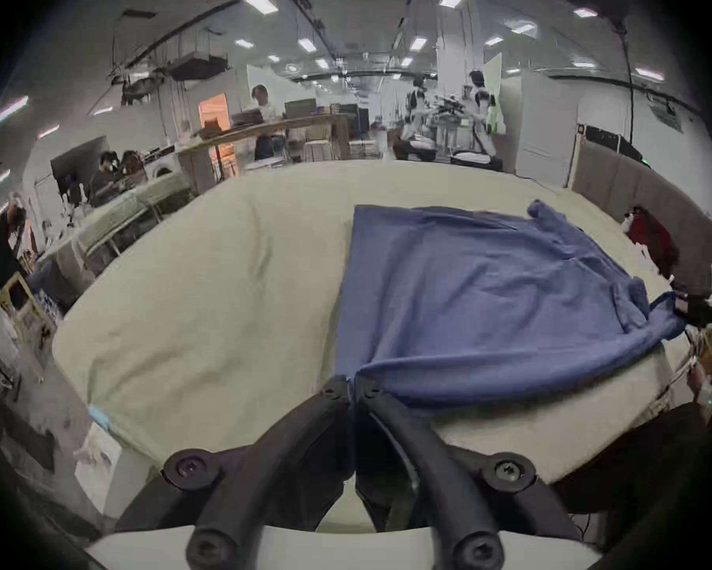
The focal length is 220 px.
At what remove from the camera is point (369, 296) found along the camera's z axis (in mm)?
243

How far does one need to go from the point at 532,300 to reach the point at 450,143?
399.1 centimetres

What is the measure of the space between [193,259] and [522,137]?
365.8 cm

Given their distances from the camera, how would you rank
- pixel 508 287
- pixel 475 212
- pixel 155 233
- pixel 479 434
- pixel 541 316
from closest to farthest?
pixel 479 434 < pixel 541 316 < pixel 508 287 < pixel 475 212 < pixel 155 233

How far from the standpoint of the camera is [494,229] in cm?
36.4

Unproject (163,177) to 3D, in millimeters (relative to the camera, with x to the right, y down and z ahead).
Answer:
(-1489, -835, 1176)

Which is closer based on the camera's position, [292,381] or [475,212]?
[292,381]

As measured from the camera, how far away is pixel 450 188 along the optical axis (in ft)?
1.98

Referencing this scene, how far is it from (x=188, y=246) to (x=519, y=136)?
12.002 ft

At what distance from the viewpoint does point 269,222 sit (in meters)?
0.44

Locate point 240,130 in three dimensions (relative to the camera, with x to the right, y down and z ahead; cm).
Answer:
(-97.7, -133.2, 145.6)

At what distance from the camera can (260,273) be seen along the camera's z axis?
0.30 m

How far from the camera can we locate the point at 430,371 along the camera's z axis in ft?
0.45

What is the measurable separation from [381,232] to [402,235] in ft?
0.11

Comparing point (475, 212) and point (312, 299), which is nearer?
point (312, 299)

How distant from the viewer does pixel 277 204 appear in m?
0.52

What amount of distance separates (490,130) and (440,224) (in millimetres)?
3176

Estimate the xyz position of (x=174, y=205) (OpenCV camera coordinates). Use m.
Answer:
(-1.575, -0.698, 1.446)

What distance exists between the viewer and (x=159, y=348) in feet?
0.64

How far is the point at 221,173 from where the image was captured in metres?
2.28

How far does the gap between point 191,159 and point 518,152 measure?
4.00m

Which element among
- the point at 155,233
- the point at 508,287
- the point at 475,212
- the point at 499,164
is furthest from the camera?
the point at 499,164

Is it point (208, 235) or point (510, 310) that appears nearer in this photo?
point (510, 310)
